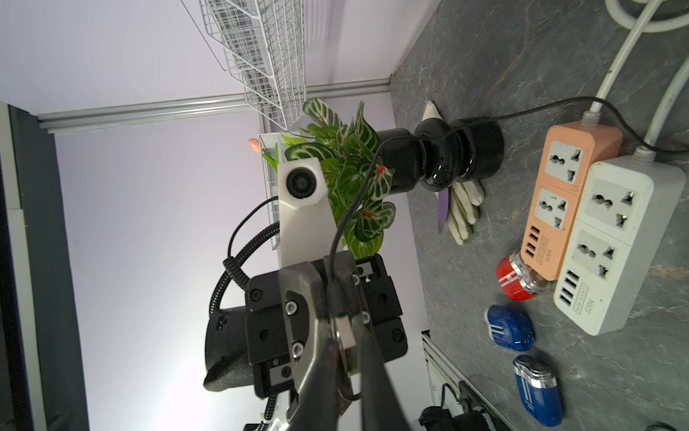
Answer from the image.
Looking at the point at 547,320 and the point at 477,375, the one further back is the point at 477,375.
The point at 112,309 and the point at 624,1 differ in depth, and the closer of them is the point at 624,1.
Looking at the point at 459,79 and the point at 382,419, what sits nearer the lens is the point at 382,419.
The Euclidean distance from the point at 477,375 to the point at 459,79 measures 530 mm.
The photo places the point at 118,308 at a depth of 742 mm.
